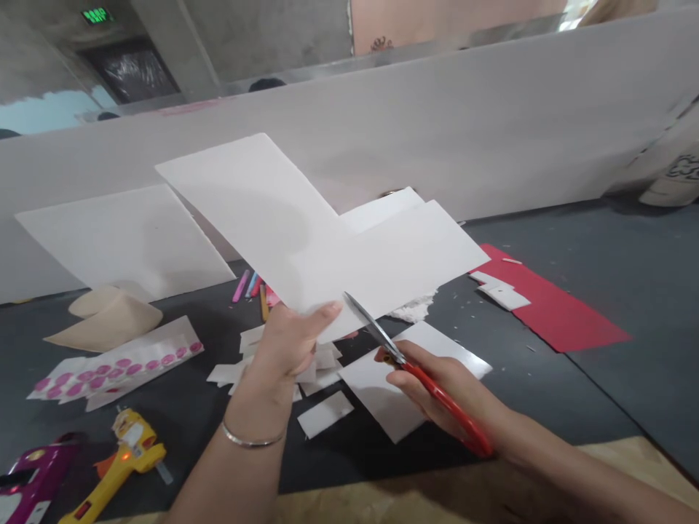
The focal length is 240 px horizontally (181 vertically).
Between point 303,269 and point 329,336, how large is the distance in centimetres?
9.7

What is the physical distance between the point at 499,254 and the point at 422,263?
0.351m

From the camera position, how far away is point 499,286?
45.4cm

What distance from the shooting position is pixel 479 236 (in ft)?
2.012

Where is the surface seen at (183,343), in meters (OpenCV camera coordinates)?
(-0.303, 0.195, 0.388)

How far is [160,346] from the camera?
1.228 feet

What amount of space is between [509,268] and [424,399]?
0.409 m

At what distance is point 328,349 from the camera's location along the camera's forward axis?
37.2 centimetres

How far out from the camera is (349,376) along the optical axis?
334 millimetres

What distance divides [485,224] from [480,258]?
0.413 metres

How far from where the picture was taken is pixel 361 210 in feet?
0.944

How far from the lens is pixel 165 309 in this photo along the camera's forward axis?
0.470m

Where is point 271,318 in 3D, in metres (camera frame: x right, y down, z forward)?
(-0.082, 0.079, 0.237)

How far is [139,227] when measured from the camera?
408 mm

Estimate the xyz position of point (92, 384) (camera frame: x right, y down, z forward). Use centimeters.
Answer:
(-35.6, 22.6, 27.8)

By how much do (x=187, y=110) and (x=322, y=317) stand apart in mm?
449

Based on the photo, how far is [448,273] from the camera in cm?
28.6
